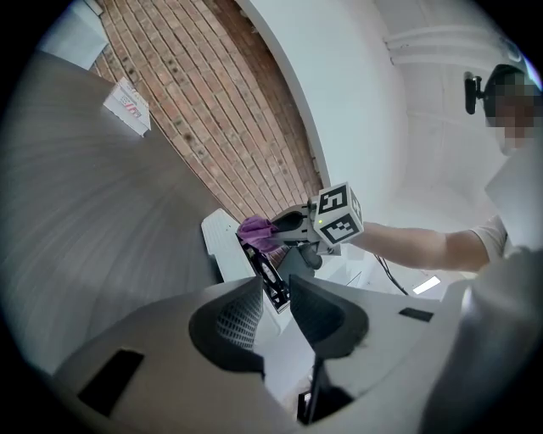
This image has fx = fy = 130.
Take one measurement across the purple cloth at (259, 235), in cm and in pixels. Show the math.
Real size ≈ 7.1 cm
Opposite edges: (253, 246), (269, 220)
Size in the image = √((269 − 253)² + (246 − 220)²) = 31 px
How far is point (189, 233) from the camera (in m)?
0.27
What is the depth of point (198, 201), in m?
0.44
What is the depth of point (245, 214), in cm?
83.5
